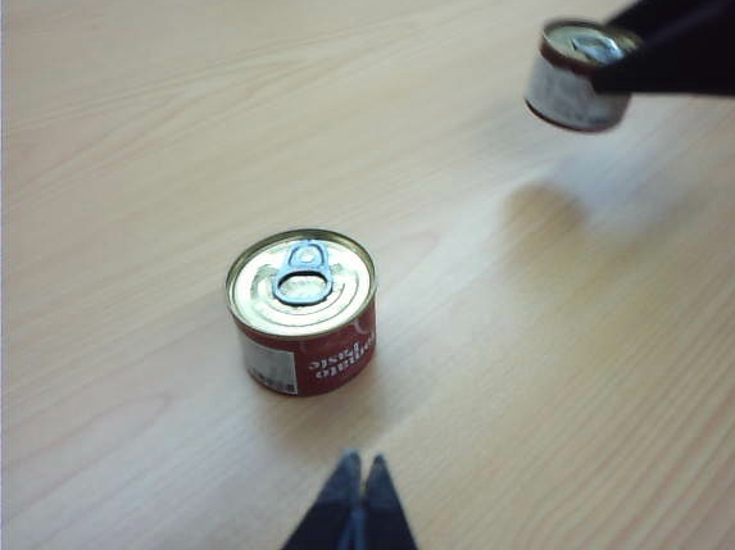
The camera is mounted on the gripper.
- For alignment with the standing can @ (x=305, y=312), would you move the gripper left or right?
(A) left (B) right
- A
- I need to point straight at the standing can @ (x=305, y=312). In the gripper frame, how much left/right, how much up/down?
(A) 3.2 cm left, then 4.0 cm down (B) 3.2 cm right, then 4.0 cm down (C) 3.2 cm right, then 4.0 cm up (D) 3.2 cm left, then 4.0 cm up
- A
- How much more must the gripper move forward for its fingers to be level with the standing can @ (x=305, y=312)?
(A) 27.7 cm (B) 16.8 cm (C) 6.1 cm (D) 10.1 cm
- D
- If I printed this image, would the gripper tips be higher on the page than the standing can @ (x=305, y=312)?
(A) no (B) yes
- A
